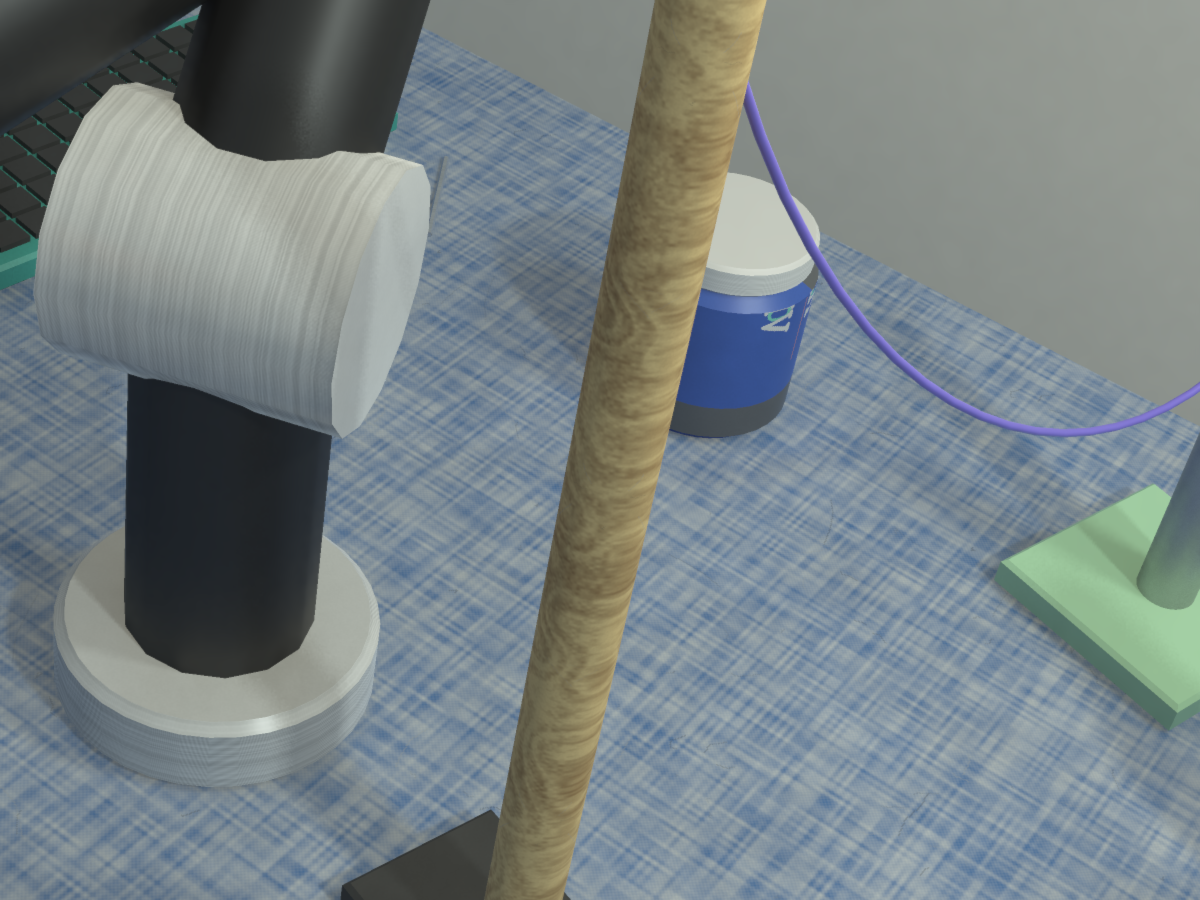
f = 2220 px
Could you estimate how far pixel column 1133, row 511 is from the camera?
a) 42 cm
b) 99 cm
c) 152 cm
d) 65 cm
b
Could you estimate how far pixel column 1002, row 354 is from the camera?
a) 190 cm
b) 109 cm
b
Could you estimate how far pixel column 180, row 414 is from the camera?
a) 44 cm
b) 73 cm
b
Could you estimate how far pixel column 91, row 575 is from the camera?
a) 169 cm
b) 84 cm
b
